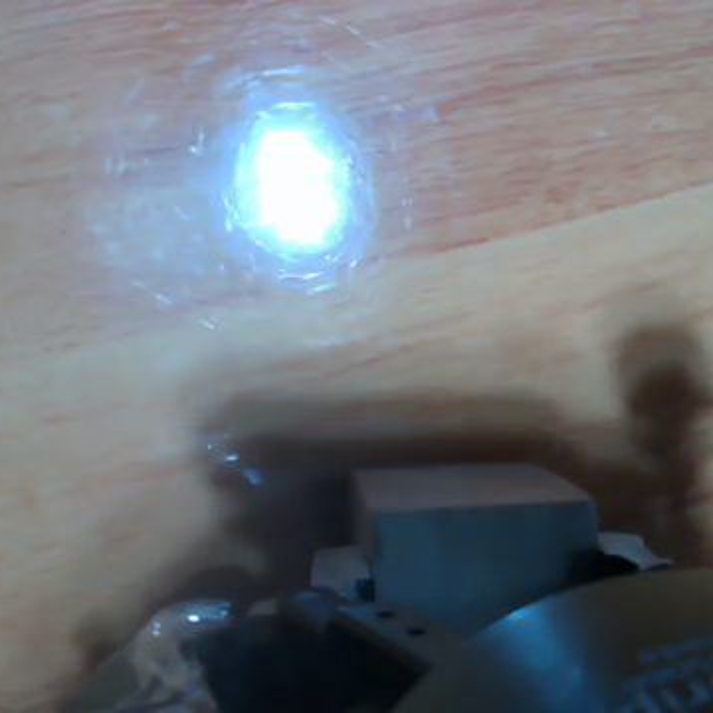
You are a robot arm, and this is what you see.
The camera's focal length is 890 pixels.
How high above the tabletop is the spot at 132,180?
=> 0.000 m
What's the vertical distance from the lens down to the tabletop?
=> 0.236 m
